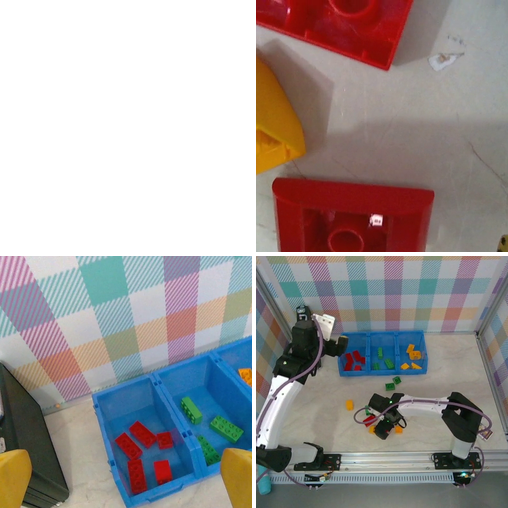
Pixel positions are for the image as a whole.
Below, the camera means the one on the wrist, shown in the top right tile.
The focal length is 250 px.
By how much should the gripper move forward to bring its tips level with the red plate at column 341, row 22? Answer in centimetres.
1.4 centimetres

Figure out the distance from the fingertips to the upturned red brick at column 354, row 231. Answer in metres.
0.011 metres

